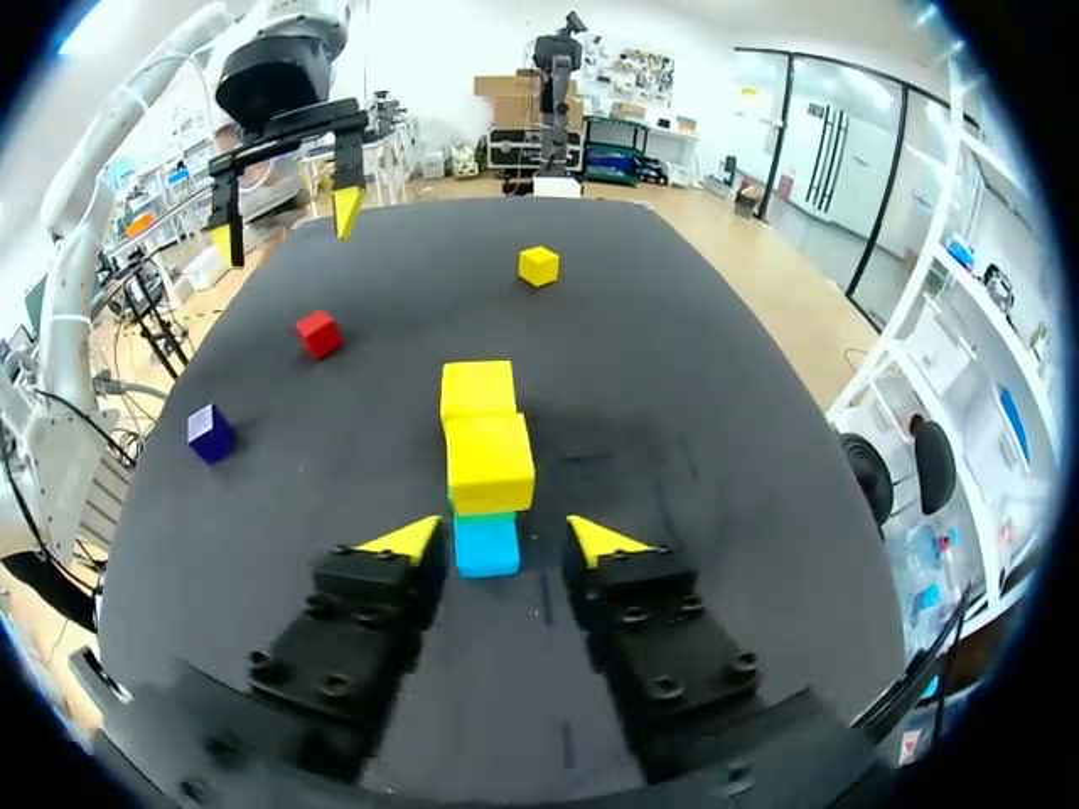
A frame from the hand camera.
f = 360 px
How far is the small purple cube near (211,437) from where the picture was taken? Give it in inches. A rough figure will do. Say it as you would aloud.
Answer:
Eight inches
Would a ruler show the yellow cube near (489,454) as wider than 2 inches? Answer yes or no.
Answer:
No
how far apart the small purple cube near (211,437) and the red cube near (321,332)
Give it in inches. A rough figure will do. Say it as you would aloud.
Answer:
Five inches
